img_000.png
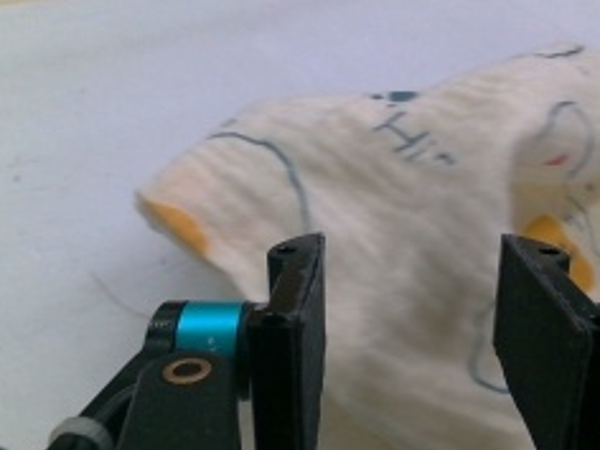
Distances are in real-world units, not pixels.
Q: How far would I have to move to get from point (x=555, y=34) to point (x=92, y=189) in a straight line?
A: 32.7 centimeters
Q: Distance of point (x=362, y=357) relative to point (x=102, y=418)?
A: 6.2 centimeters
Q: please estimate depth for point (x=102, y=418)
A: 7.1 centimeters
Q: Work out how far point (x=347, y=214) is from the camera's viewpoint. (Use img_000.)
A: 14.3 centimeters
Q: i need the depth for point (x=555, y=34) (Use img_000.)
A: 38.0 centimeters
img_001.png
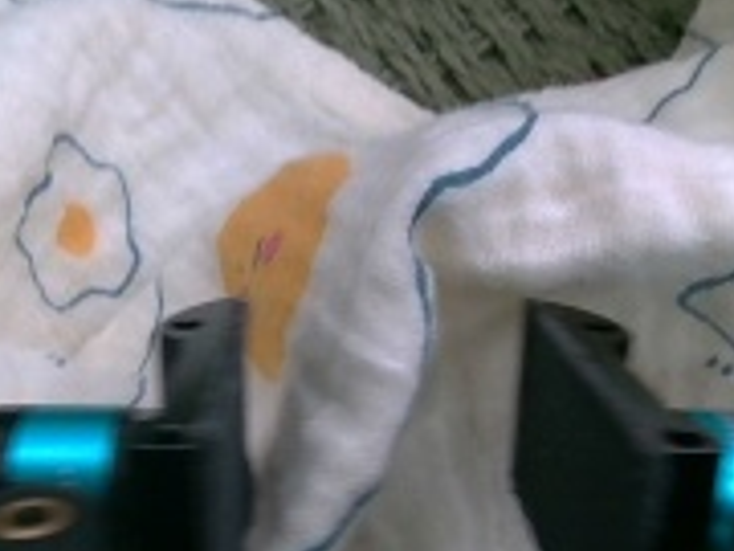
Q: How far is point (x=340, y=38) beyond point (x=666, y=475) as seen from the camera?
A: 10.3 centimeters
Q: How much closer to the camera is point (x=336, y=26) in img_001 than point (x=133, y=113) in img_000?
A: 8.4 centimeters
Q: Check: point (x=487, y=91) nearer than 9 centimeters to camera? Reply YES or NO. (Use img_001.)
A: NO
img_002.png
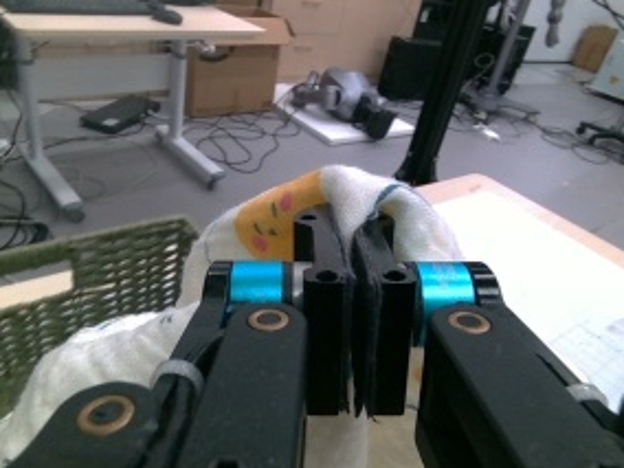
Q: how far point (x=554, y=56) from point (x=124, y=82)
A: 444.9 centimeters
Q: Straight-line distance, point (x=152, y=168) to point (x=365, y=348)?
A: 202.9 centimeters
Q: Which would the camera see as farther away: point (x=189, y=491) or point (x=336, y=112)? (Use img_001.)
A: Point (x=336, y=112)
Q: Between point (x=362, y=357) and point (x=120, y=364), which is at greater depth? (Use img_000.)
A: Point (x=120, y=364)
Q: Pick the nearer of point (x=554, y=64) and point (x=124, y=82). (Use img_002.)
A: Point (x=124, y=82)
